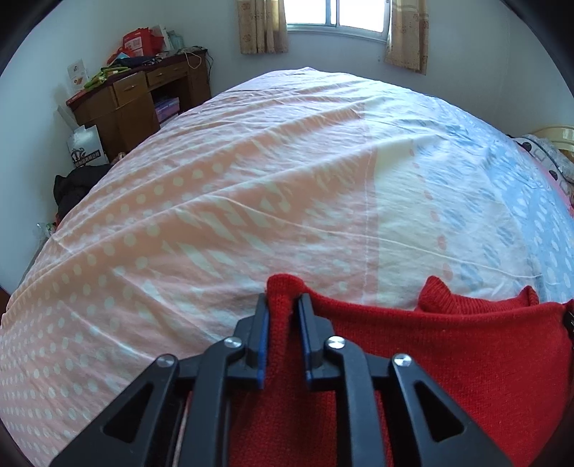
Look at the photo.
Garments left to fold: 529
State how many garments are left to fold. 529 garments
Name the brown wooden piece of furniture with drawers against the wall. A desk
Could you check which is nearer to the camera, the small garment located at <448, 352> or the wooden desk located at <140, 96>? The small garment.
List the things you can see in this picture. There is a red garment, black gripper fingers, a bed with a patterned cover, a wooden desk, a window and curtains.
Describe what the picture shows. A black gripper is at a piece of red fabric lying on a large bed with a pale patterned cover, in a room with a window and furniture in the background.
